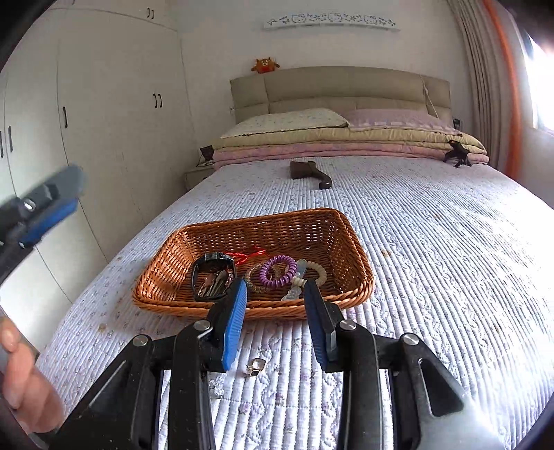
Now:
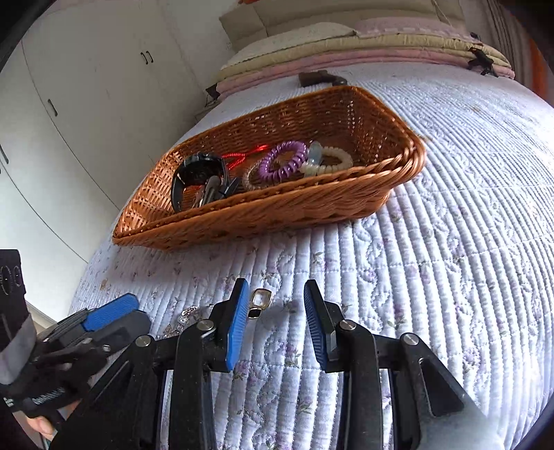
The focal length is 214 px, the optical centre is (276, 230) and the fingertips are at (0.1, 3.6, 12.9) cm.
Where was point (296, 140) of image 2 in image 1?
[287, 249]
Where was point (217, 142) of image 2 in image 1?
[223, 234]
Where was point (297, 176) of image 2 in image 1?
[288, 285]
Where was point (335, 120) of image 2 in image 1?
[318, 235]
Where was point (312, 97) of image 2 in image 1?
[304, 215]
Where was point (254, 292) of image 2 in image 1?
[253, 360]
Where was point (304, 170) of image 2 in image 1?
[293, 281]
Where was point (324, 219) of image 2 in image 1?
[303, 317]
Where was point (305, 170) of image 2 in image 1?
[293, 281]
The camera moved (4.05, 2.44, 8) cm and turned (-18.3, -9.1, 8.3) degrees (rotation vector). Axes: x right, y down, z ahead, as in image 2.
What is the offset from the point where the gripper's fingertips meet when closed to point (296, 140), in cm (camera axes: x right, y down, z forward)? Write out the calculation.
Same point in image 1: (287, 249)
Lens distortion: too large to triangulate
Estimated depth ~ 24.7 cm
Right of the camera ~ 2.5 cm
Down from the camera ~ -11.2 cm
From the fingertips = (right, down, depth) - fingertips = (2.5, -11.2, 24.7) - (0.1, 3.6, 12.9) = (2.4, -14.8, 11.8) cm
Is that point where the fingertips would close? no
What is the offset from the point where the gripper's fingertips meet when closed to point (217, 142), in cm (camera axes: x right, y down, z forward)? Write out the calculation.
Same point in image 1: (223, 234)
Lens distortion: too large to triangulate
Estimated depth ~ 26.7 cm
Right of the camera ~ -8.1 cm
Down from the camera ~ -12.1 cm
From the fingertips = (right, down, depth) - fingertips = (-8.1, -12.1, 26.7) - (0.1, 3.6, 12.9) = (-8.2, -15.7, 13.8) cm
Is that point where the fingertips would close? no
